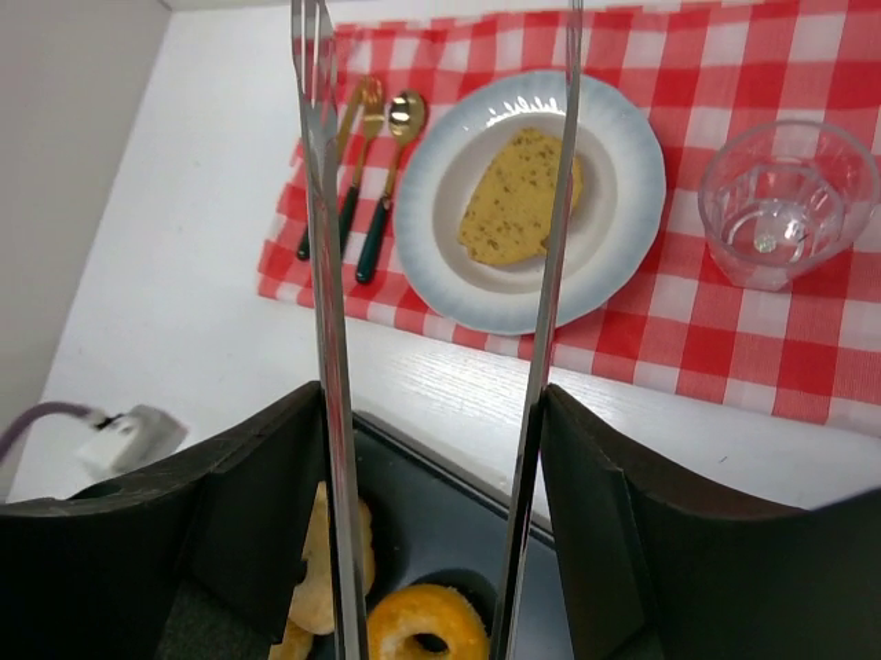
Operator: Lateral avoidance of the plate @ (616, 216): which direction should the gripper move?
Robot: Left
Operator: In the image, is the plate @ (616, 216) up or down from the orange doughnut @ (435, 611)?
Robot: Up
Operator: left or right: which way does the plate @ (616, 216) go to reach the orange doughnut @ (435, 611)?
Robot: Left
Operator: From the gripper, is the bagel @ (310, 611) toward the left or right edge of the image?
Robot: Left
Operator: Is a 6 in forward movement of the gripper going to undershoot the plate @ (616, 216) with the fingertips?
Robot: Yes
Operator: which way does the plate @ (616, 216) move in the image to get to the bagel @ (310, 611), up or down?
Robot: Down
